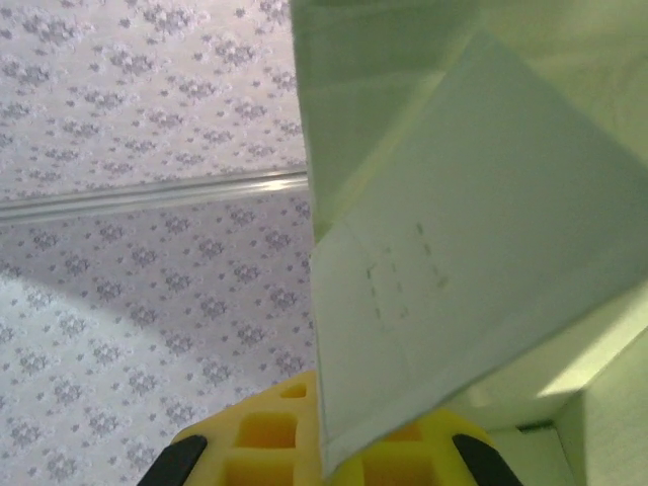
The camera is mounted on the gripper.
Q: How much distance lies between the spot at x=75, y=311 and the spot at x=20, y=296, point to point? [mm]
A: Approximately 113 millimeters.
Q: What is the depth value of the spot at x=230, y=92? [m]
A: The depth is 0.569 meters.
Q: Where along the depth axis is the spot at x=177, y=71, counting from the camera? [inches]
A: Maybe 20.5 inches.
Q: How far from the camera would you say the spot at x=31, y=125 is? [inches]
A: 22.7 inches, roughly.
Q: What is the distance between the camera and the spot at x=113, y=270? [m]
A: The camera is 0.753 meters from the spot at x=113, y=270.
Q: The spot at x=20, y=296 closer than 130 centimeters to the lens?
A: yes
